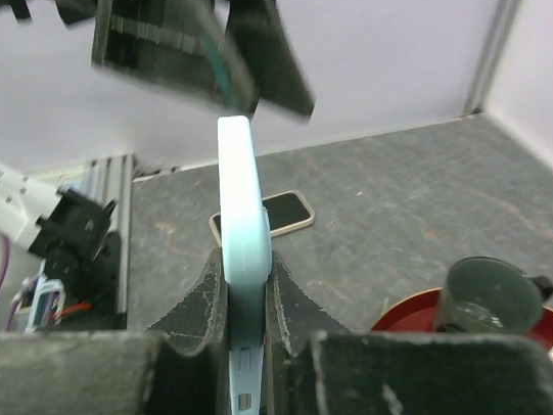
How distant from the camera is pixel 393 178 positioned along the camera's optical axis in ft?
2.262

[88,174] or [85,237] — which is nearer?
[85,237]

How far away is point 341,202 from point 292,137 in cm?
24.0

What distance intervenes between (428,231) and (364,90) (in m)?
0.338

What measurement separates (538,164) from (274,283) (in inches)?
29.51

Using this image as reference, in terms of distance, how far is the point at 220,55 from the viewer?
18.1cm

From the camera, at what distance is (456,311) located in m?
0.405

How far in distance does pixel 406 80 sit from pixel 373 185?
27.0 centimetres

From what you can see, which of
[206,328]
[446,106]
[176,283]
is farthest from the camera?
[446,106]

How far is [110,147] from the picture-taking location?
75.0cm

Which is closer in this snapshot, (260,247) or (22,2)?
(260,247)

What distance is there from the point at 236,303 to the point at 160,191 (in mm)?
624

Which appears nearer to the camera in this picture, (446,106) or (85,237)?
(85,237)

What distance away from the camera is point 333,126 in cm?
83.9

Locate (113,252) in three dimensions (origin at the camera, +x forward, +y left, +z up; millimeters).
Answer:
(580, 241, -67)

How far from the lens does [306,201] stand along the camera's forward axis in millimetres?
639

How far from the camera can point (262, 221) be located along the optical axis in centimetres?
11.0

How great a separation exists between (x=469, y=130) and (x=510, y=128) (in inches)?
3.07

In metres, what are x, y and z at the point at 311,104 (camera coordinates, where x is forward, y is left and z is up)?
(0.243, -0.021, 0.062)

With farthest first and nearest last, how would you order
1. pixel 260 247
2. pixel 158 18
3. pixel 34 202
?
pixel 34 202 → pixel 158 18 → pixel 260 247

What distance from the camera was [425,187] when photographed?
2.195ft

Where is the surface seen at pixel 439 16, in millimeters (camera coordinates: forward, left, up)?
(733, -294, 346)

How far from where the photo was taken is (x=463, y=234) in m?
0.593
